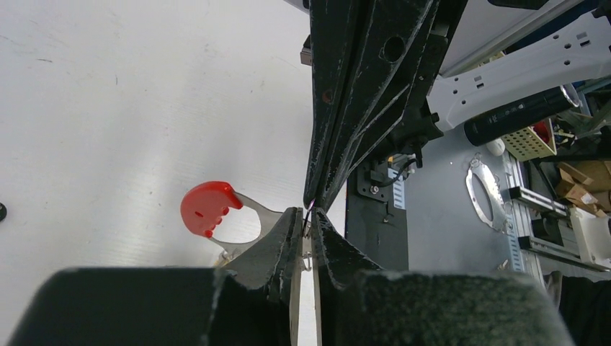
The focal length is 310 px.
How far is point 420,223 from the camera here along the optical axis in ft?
1.869

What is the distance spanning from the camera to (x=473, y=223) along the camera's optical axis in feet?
2.146

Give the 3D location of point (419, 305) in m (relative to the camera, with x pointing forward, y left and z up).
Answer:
(0.031, -0.011, -0.013)

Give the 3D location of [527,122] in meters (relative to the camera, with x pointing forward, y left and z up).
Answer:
(0.654, -0.459, 0.113)

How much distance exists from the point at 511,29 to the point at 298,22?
430mm

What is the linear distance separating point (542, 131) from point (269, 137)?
30.18 inches

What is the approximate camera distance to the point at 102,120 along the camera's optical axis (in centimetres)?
35.3

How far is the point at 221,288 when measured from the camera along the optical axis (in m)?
0.033

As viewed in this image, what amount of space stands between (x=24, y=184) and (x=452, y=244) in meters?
0.637

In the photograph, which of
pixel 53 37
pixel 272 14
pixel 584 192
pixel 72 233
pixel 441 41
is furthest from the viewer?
pixel 584 192

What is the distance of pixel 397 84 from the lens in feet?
0.508

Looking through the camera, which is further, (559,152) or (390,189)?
(559,152)

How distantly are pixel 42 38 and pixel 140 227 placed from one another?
0.241 meters

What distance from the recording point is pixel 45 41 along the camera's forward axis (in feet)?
1.144

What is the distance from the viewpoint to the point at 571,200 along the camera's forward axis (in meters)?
2.689

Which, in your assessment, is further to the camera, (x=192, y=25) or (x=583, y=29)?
(x=192, y=25)

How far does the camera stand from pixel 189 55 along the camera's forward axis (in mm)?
437
